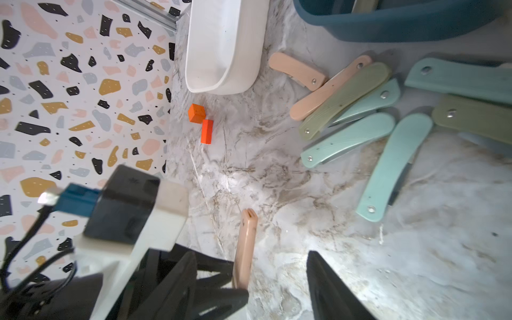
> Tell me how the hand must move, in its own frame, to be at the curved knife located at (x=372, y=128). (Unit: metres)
right by 0.112 m, up by 0.036 m, forward by 0.102 m
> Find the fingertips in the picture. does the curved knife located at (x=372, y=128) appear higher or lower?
higher
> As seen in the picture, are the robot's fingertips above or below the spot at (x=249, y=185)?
below
